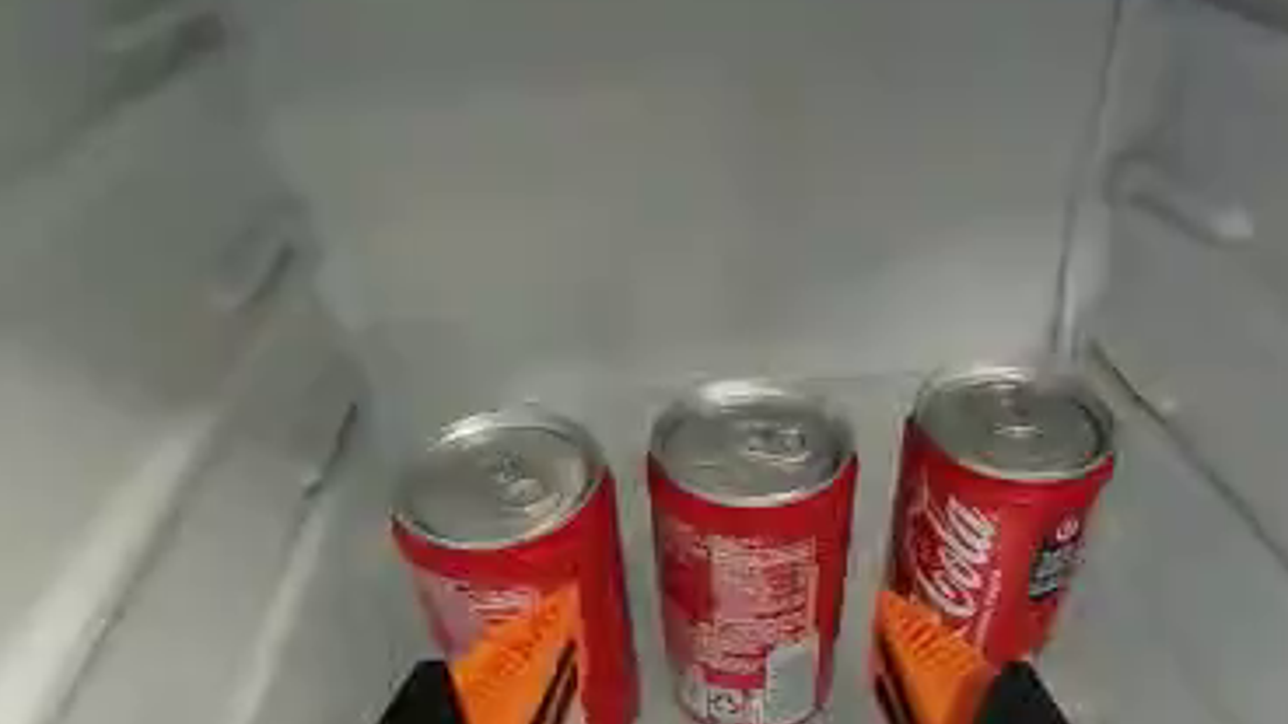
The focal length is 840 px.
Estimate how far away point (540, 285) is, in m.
0.41
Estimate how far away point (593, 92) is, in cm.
36.2
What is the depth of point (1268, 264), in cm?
31.5
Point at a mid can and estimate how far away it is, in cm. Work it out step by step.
Location: (750, 564)
Opposite edges: (656, 561), (848, 561)
Size in pixels = 848 - 656 = 192 px
Physical size ~ 5.3 cm
Depth = focal length * physical size / size in pixels = 840 * 5.3 / 192 = 23.2 cm
